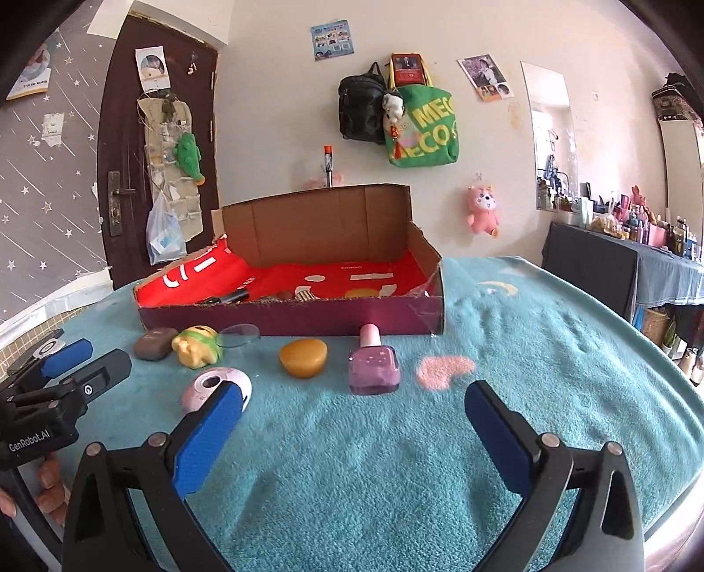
**Which is nearer to us in this shot, the spot at pixel (209, 167) or the spot at pixel (205, 273)?**
spot at pixel (205, 273)

**Which is nearer to us in this shot, the spot at pixel (476, 253) or the spot at pixel (435, 383)?**
spot at pixel (435, 383)

**Which is nearer to us in this shot, the spot at pixel (176, 387) or the spot at pixel (457, 198)?**
spot at pixel (176, 387)

